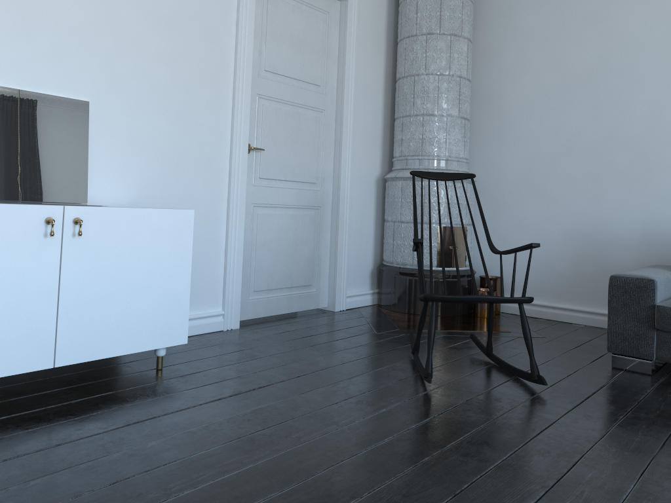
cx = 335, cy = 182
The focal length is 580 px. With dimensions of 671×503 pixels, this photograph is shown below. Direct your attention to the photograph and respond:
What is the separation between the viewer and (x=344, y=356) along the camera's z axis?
2.98 m

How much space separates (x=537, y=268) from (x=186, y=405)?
3.07 metres

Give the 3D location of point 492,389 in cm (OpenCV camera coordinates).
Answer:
(69, 91, 253)

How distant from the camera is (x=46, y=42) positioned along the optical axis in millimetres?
2693

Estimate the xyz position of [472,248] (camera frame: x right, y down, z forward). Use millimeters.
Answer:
(1131, 543, 4755)

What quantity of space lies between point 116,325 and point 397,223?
98.5 inches

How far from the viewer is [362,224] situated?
15.0 feet

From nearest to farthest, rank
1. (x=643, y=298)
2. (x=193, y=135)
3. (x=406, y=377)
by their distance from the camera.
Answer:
(x=406, y=377), (x=643, y=298), (x=193, y=135)

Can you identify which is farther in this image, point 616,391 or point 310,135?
point 310,135

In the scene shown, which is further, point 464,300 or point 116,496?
point 464,300

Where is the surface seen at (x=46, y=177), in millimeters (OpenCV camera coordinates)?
(-1329, -26, 2657)

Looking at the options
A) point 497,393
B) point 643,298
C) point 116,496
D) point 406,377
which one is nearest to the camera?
point 116,496

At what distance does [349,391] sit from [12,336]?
1304 mm

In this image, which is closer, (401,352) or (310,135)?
(401,352)

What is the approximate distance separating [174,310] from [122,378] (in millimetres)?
345

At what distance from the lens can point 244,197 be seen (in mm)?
3588

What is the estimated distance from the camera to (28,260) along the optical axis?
2.10 meters

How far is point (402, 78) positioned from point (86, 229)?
2938 mm

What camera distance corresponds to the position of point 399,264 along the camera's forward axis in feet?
14.4

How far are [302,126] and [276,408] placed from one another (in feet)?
7.53

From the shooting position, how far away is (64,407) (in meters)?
2.10

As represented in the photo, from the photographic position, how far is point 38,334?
2.13 metres

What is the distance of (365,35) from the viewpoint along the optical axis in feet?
15.0
